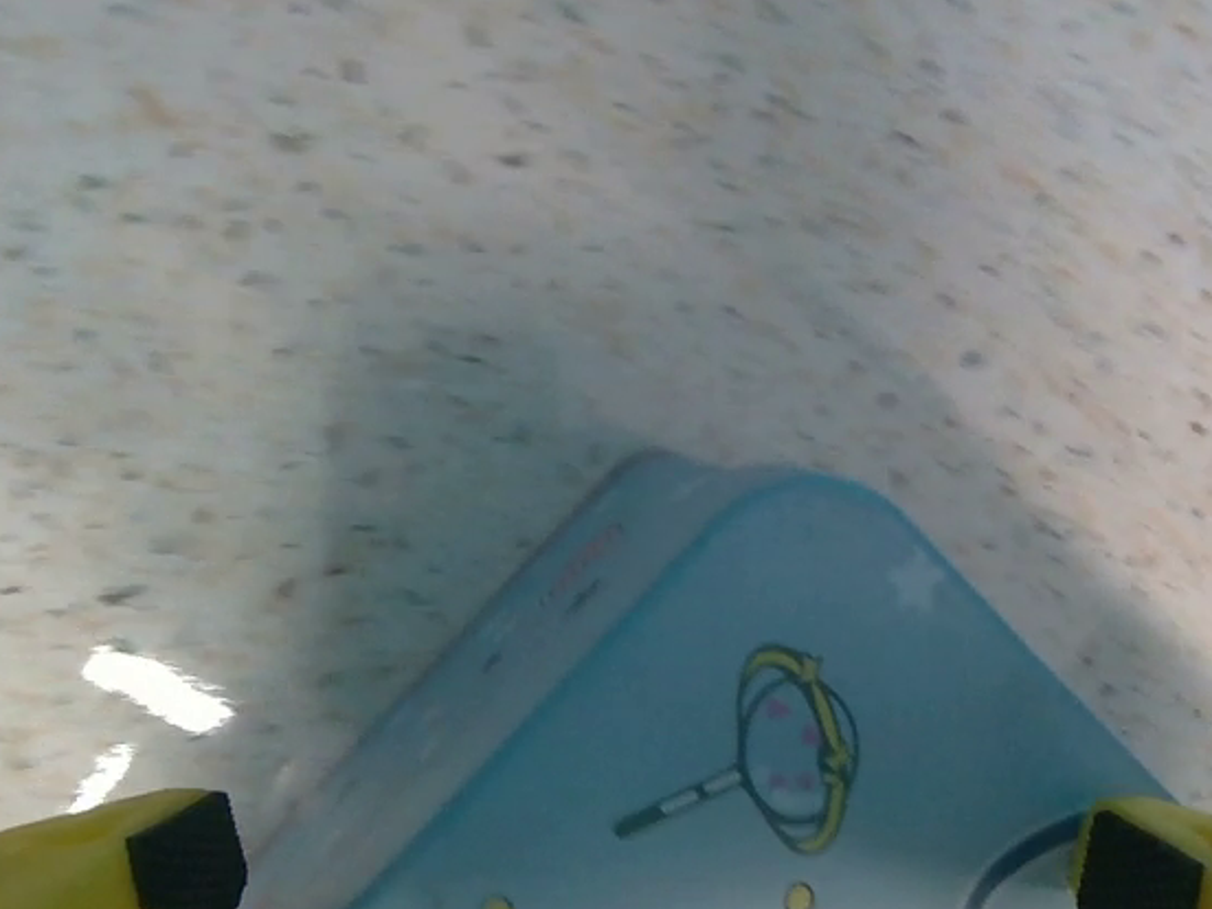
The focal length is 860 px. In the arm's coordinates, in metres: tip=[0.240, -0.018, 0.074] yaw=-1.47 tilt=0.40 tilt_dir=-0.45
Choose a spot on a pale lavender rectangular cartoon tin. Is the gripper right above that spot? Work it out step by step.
Pale lavender rectangular cartoon tin: at (762, 789)
Going straight down, the gripper lands at: (650, 837)
Gap right in the picture ~ 0.009 m
Gap up in the picture ~ 0.009 m
Picture right, in the arm's axes = (cos(yaw), sin(yaw)) = (cos(-1.47), sin(-1.47)) = (0.101, -0.995)
Picture up, in the arm's axes = (-sin(yaw), cos(yaw)) = (0.995, 0.101)
Move = gap right * picture right + gap up * picture up = 0.009 * (0.101, -0.995) + 0.009 * (0.995, 0.101) = (0.010, -0.008) m
Goal = tip + move = (0.240, -0.018) + (0.010, -0.008) = (0.250, -0.026) m
Distance to move = sqrt(0.010**2 + (-0.008)**2) = 0.013 m
Lined up (within 0.02 m)? 0.013 < 0.02, so yes
